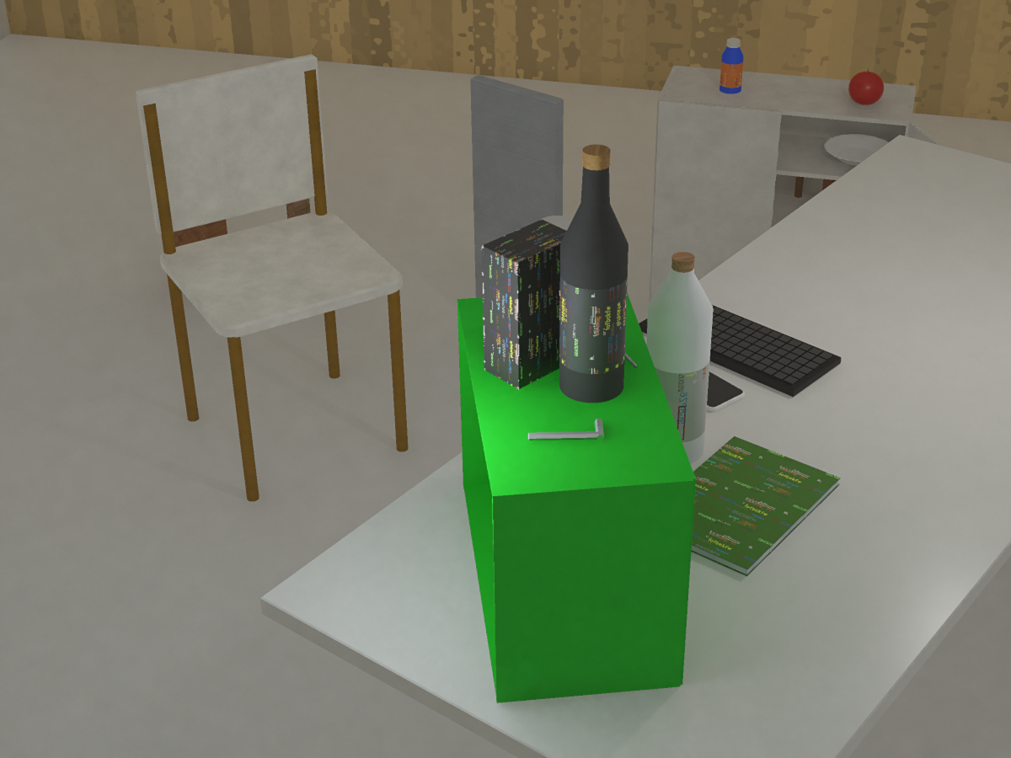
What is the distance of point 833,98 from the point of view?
11.832 feet

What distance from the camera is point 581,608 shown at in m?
1.778

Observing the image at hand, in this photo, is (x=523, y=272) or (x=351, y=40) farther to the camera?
(x=351, y=40)

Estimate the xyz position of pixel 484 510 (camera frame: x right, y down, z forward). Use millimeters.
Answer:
(-29, 179, 2144)

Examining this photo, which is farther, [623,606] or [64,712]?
[64,712]

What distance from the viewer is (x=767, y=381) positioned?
240.6 cm

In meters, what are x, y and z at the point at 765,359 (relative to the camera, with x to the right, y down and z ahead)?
(0.402, -0.031, 2.445)

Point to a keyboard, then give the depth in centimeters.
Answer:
(765, 353), 246.0 centimeters

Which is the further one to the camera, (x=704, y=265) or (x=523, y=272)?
(x=704, y=265)

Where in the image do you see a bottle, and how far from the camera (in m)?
(593, 290), 1.753 m

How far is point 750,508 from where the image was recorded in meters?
2.132

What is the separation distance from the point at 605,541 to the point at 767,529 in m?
0.434

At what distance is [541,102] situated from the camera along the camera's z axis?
3743mm

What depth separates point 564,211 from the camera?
480.7 centimetres

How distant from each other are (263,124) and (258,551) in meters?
0.967

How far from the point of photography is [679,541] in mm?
1742

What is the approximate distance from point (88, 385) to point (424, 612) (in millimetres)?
2258

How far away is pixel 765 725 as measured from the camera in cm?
180.5

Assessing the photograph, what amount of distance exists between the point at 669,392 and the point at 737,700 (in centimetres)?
49.0
